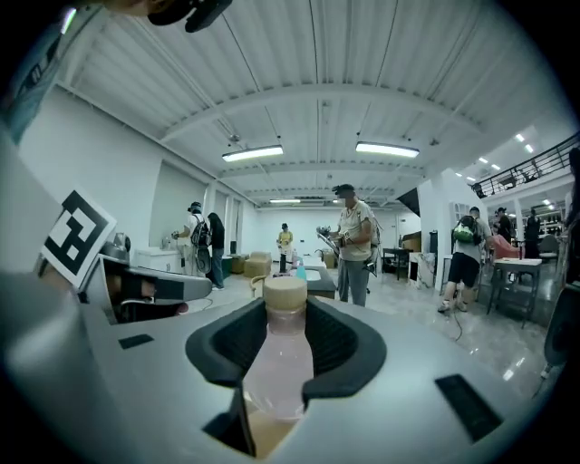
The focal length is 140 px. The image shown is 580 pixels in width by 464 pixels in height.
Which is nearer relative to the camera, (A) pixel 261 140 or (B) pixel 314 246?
(A) pixel 261 140

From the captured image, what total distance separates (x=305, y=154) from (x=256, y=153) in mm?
1094

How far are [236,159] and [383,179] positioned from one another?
13.001 feet

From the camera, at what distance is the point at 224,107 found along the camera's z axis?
4.414 ft

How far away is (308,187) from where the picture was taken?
14.674ft

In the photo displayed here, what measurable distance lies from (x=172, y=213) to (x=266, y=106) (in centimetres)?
269.5

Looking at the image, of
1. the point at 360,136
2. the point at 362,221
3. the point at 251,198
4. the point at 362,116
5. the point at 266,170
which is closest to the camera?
the point at 362,221

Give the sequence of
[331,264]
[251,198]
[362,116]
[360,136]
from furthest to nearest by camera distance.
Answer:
[251,198], [331,264], [360,136], [362,116]

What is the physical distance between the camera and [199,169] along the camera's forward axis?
2.976 meters

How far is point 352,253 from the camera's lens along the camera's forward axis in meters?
1.364

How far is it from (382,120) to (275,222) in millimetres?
4282

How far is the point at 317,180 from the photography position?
13.035ft

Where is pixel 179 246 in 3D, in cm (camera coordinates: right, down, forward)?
(-197.1, 33.3, 207.1)

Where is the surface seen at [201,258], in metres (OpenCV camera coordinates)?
(-1.606, 0.555, 2.229)

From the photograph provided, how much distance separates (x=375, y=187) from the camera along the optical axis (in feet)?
12.941

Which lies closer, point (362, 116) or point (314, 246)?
point (362, 116)

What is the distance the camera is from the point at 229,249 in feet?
14.545

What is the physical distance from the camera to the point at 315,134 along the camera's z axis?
2100mm

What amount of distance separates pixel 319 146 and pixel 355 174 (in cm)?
155.6

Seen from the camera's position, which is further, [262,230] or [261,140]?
[262,230]

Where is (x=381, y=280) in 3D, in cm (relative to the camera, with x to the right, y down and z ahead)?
(249.7, 141.7, 318.2)

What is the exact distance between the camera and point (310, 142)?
2327mm

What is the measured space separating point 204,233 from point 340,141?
305.1cm
